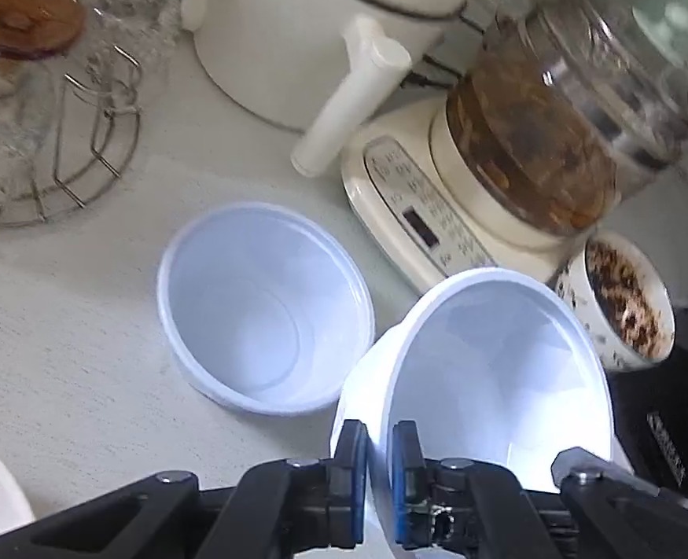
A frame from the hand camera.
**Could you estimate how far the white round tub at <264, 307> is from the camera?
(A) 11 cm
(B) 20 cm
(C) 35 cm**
C

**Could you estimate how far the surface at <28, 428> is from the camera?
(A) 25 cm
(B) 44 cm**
A

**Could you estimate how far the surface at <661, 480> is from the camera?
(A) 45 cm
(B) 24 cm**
A

